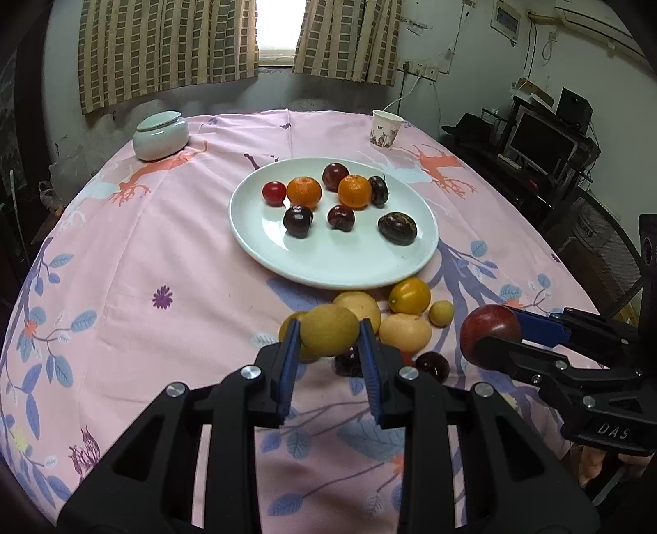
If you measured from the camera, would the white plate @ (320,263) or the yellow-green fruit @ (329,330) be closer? yellow-green fruit
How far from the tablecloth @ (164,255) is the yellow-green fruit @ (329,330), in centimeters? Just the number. 23.8
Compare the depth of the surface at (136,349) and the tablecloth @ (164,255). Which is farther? tablecloth @ (164,255)
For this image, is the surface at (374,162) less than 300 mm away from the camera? no
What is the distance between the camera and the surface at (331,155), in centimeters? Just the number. 47.6
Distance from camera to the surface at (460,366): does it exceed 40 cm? no
